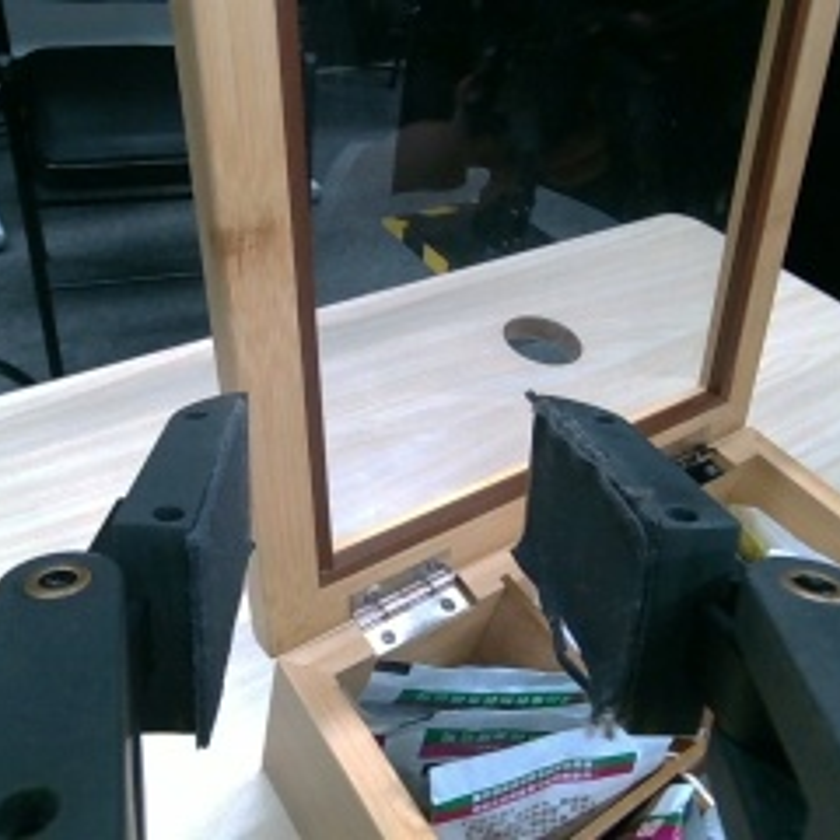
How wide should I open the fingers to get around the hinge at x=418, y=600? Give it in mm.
19 mm
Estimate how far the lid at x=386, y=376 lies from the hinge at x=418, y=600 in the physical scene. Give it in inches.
2.9 in
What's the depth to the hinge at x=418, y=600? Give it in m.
0.236 m
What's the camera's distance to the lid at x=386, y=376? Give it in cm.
21.3 cm
